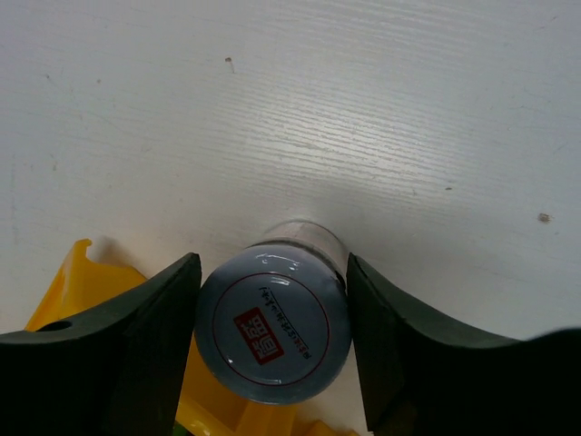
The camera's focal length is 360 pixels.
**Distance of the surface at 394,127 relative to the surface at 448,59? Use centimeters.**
4.7

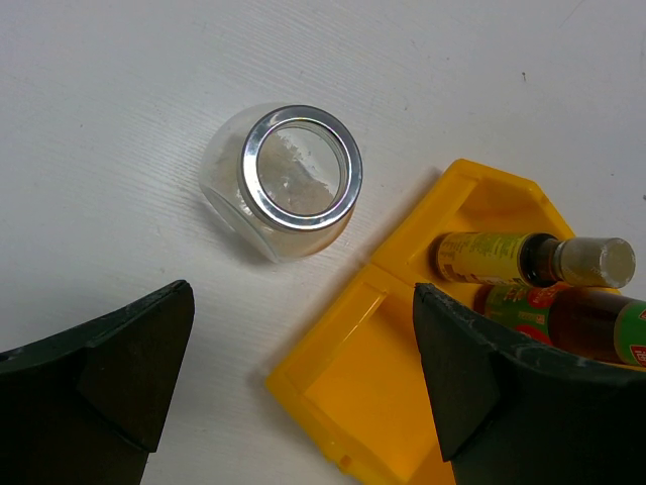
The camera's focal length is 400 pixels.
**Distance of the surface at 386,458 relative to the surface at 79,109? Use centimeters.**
36.0

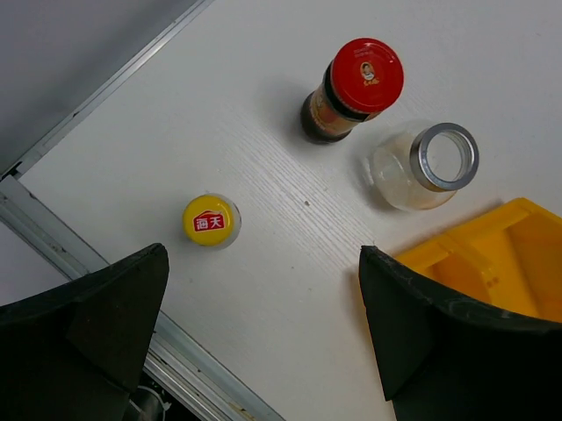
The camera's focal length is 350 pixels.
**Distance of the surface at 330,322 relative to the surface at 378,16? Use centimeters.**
39.5

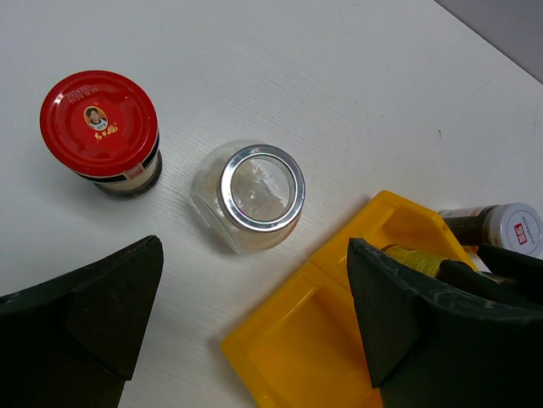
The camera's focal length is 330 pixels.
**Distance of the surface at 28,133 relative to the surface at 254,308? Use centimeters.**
27.4

